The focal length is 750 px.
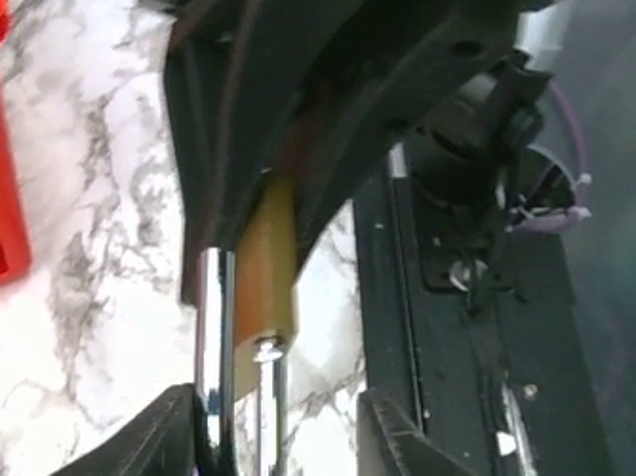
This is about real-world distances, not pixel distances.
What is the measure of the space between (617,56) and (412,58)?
62.3 centimetres

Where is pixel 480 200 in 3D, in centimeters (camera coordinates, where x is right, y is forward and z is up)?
(12.6, 58.4, 2.8)

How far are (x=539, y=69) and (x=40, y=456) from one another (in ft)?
1.308

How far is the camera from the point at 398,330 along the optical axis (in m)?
0.531

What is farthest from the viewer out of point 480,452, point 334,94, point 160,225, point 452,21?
point 160,225

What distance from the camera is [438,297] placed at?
0.550 meters

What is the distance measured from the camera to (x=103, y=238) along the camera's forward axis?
1.818ft

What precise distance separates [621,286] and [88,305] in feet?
1.298

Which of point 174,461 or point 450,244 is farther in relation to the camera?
point 450,244

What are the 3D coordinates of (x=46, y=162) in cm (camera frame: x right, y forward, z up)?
(-21.4, 59.3, 5.9)

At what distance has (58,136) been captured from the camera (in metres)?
0.610

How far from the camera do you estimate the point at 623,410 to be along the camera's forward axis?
0.506 metres

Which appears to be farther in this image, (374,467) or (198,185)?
(198,185)

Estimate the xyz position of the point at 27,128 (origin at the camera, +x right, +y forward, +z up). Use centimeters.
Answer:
(-23.6, 61.2, 8.8)

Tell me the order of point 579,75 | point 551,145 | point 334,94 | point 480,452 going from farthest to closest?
1. point 579,75
2. point 551,145
3. point 480,452
4. point 334,94

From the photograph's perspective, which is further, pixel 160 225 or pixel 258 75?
pixel 160 225

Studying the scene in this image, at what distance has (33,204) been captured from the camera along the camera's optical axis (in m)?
0.567

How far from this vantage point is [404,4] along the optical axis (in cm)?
18.6

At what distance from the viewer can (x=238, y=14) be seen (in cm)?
19.6

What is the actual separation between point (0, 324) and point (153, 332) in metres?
0.104

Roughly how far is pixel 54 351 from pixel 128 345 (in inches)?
1.95

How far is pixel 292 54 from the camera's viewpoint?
0.178m

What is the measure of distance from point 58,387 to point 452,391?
0.868 feet
